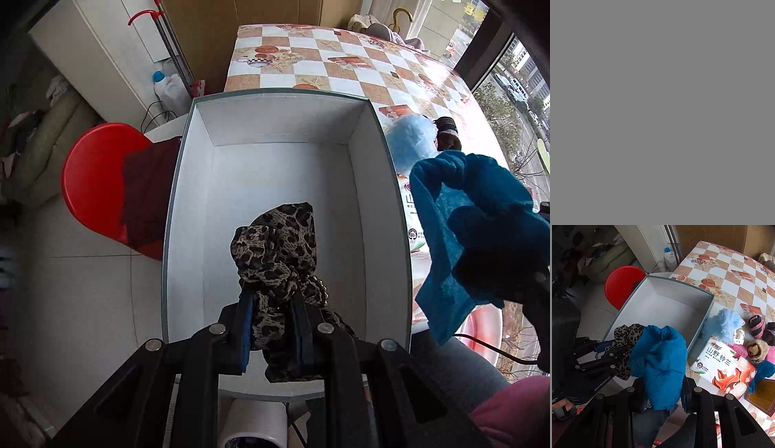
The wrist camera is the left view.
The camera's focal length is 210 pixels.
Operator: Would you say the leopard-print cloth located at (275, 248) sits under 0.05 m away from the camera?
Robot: no
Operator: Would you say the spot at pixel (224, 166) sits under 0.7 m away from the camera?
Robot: yes
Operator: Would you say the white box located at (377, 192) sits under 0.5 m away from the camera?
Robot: yes
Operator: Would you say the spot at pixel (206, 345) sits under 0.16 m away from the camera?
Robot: yes
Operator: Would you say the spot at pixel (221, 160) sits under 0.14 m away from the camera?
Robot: no
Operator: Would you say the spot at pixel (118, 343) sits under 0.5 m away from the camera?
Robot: no
